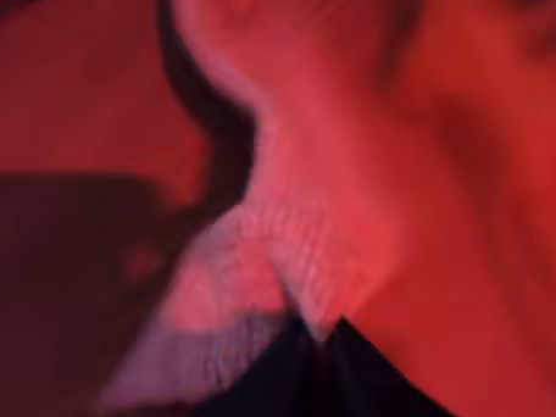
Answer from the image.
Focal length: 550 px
quick check: point (68,149) or point (259,404) closer to cam? Reply in plain English.
=> Between point (68,149) and point (259,404), the one that comes first in depth is point (259,404).
From the camera, how far is point (279,84)? Reply in plain English.
=> From the viewpoint of this photo, point (279,84) is 0.211 metres away.
If I'm looking through this camera, how far away is point (523,171)? Reply in plain English.
=> From the viewpoint of this photo, point (523,171) is 0.226 metres away.
Is point (96,363) at less than 0.1 metres from the camera?
=> no
Estimate the camera's range to point (172,263). Reply in plain English.
=> The depth of point (172,263) is 0.209 metres.
Point (427,83) — depth? Reply in plain English.
=> The estimated depth of point (427,83) from the camera is 0.238 metres.
